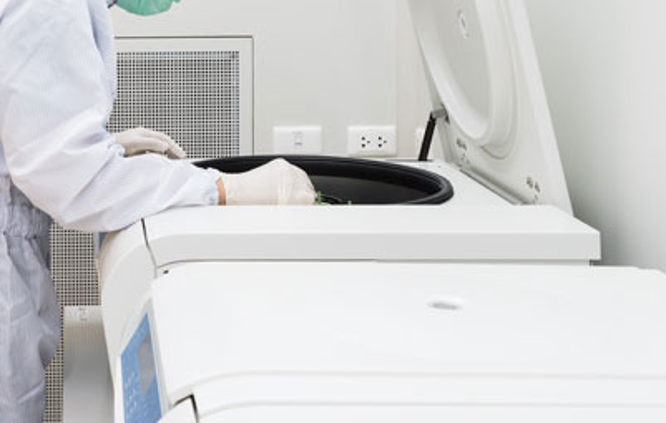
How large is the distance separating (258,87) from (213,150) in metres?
0.18

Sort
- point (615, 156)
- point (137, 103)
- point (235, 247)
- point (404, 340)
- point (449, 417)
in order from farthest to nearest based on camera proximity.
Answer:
point (137, 103)
point (615, 156)
point (235, 247)
point (404, 340)
point (449, 417)

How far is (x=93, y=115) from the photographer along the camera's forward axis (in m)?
1.98

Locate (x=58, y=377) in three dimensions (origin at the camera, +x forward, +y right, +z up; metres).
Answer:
(3.19, -0.64, -0.39)

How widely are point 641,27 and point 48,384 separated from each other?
1.89m

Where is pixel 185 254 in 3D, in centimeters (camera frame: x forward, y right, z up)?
(162, -17, -5)

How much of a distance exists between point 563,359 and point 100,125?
1.05 m

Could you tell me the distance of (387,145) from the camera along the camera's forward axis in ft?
10.8

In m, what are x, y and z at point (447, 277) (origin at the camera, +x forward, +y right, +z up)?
(1.42, 0.12, -0.07)

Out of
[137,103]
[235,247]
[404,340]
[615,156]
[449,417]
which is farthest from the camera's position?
[137,103]

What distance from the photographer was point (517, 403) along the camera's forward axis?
3.29 feet

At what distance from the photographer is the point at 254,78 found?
3221 mm

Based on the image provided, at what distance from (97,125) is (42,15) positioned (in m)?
0.18

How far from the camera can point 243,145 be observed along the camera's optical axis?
3.22 meters

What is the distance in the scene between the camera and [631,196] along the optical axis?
1.85 metres

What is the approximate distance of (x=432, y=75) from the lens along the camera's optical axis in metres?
2.35

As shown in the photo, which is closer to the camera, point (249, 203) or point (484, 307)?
point (484, 307)

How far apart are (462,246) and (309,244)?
18 cm

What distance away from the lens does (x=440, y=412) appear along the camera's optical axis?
3.21 feet

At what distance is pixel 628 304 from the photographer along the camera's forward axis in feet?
4.31

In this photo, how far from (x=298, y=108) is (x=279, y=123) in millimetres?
56

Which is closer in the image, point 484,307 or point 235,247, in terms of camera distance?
point 484,307

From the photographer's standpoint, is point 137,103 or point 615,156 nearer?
point 615,156
